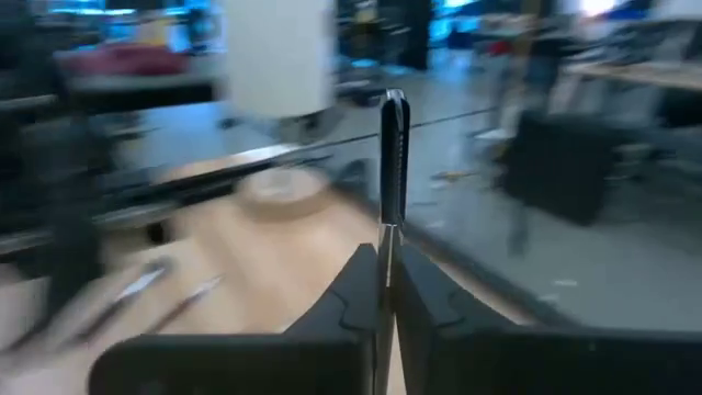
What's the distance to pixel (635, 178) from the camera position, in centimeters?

251.5

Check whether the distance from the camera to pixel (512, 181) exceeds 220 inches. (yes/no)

no

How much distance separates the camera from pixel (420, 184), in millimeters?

2628

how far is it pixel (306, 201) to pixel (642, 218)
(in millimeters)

2565

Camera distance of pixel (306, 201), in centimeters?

57.7

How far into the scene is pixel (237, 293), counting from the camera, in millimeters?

425

